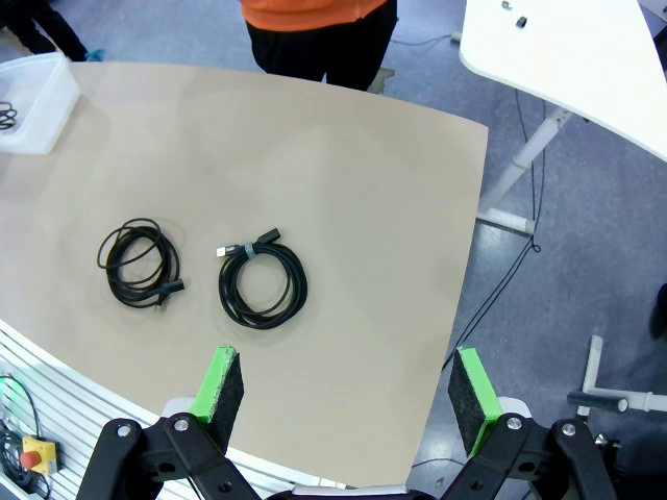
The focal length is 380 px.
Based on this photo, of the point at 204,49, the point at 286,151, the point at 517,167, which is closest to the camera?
the point at 286,151

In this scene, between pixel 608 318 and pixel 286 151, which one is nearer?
pixel 286 151

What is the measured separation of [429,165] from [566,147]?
1432 mm

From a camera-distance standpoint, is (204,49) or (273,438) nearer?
(273,438)

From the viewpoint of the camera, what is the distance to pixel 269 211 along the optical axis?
559 millimetres

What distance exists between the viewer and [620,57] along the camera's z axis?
657mm

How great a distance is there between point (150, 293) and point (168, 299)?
1.17 inches

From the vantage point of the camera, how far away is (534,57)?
2.114 feet

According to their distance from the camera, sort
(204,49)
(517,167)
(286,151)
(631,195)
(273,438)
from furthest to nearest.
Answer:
1. (204,49)
2. (631,195)
3. (517,167)
4. (286,151)
5. (273,438)

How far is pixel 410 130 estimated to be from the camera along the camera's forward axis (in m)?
0.586

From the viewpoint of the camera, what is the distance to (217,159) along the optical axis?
0.584m

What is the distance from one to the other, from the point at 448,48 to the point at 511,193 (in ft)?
2.788

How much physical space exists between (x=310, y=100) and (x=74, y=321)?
0.551 metres

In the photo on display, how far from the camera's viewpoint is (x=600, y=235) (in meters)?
1.441

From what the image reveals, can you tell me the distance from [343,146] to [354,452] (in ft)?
1.500

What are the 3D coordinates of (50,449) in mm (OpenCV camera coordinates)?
(-618, 412, 573)

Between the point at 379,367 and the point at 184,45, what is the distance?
6.897ft

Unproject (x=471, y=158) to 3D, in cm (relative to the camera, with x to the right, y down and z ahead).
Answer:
(22.0, -16.3, 57.1)

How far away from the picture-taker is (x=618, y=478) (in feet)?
3.453

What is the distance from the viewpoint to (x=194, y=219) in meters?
0.560

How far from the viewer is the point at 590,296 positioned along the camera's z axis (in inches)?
54.45

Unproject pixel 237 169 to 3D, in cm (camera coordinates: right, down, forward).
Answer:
(-15.7, -14.4, 57.8)

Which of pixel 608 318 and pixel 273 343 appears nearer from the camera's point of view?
pixel 273 343
